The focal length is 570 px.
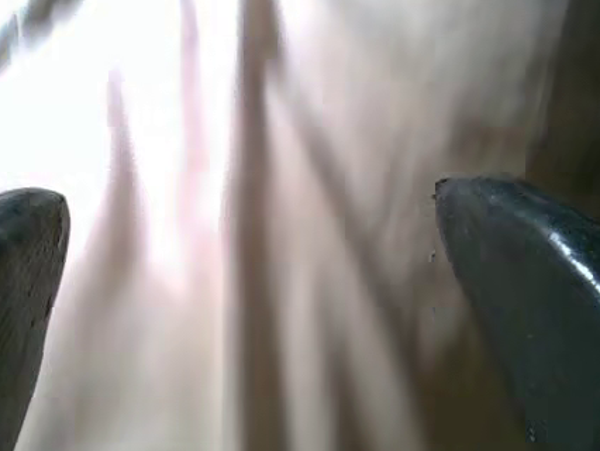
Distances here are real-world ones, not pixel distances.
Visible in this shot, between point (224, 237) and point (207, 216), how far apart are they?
1.1 cm

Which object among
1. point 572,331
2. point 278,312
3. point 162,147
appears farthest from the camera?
point 162,147

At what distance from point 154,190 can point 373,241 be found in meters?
0.076

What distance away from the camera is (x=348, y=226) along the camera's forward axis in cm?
16.2

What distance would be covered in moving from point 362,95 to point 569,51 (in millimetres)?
76

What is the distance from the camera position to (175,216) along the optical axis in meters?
0.174

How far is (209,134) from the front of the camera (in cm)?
19.5

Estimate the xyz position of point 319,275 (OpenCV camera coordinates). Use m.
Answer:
(0.005, 0.013, 0.153)

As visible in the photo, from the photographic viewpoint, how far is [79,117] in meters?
0.224

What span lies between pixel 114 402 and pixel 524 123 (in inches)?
5.81

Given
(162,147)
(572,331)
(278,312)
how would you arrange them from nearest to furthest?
(572,331) < (278,312) < (162,147)

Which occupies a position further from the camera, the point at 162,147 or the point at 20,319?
the point at 162,147

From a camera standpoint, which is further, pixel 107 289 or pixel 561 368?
pixel 107 289

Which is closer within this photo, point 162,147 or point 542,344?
point 542,344

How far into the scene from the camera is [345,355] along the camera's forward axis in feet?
0.458

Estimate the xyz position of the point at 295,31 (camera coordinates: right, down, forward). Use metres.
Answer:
(-0.002, -0.080, 0.223)

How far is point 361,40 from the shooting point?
213 mm

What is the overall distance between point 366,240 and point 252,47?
0.350 ft

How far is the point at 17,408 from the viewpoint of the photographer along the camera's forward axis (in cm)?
7.8

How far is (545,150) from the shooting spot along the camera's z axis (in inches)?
7.01

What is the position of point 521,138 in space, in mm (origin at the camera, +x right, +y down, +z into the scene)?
(69, -27, 177)

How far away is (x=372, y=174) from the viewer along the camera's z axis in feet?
0.564

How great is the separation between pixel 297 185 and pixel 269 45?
3.05 inches
